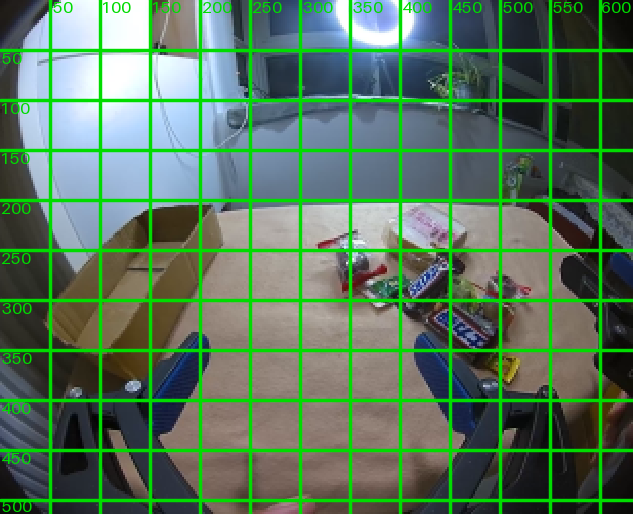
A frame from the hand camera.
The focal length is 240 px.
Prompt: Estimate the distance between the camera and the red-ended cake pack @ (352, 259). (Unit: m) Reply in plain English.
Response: The depth is 0.256 m.

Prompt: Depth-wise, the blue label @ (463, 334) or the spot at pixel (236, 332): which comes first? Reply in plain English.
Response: The blue label @ (463, 334) is nearer.

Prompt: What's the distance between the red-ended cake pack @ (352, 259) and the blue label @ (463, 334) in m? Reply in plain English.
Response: Approximately 0.137 m.

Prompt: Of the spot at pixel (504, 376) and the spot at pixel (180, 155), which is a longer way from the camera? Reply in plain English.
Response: The spot at pixel (180, 155) is more distant.

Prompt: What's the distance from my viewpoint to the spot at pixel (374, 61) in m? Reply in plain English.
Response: I'd say 0.602 m.

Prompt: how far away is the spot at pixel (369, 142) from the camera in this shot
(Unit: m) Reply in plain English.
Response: I'd say 0.715 m.

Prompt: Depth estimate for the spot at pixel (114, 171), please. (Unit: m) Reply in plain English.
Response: It's about 0.292 m away.

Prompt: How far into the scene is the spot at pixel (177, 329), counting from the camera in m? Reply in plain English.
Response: I'd estimate 0.229 m.

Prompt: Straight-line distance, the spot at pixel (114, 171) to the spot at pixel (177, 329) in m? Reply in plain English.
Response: About 0.303 m apart.

